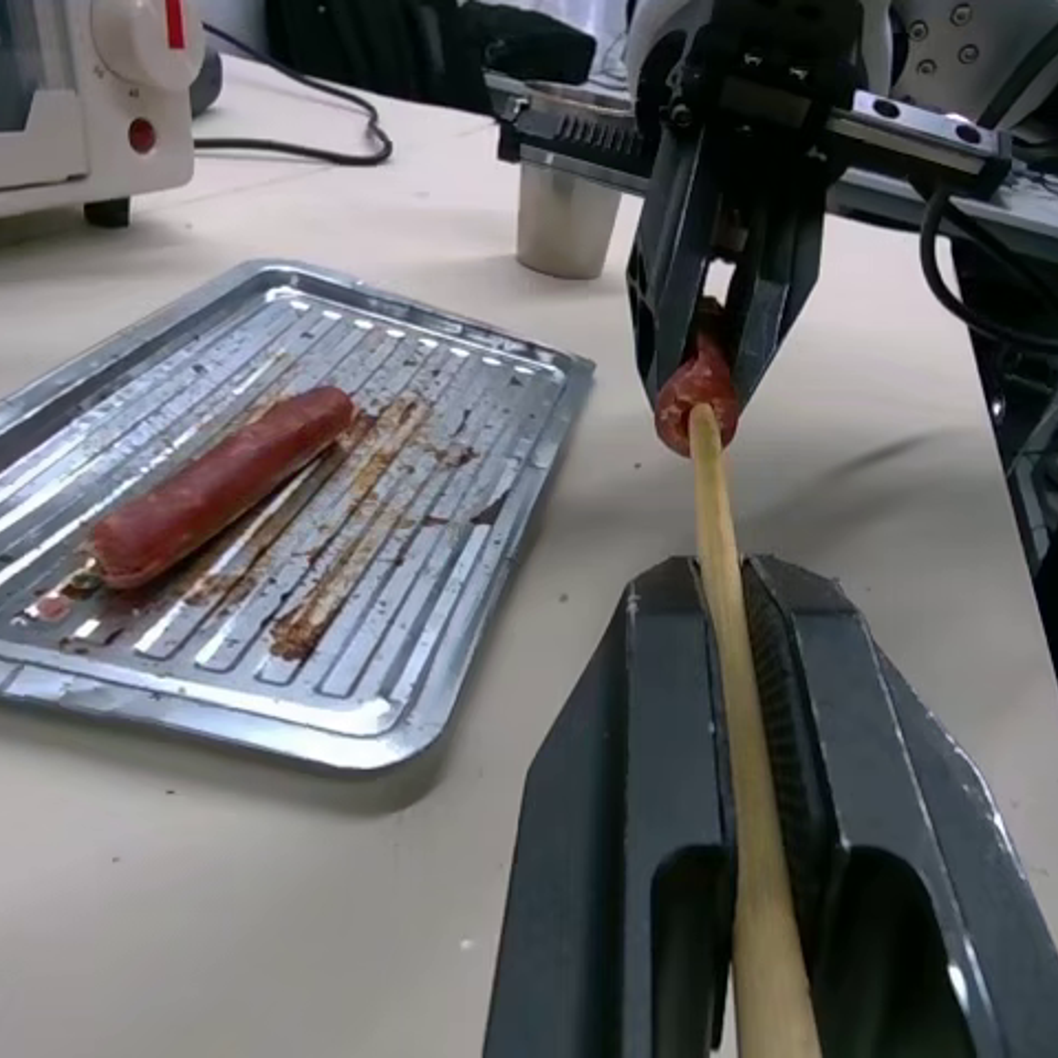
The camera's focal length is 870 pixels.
farther from viewpoint the sausage seen at 166,523 vs the wooden skewer seen at 770,970: The sausage
true width of the sausage seen at 166,523: 1.7 centimetres
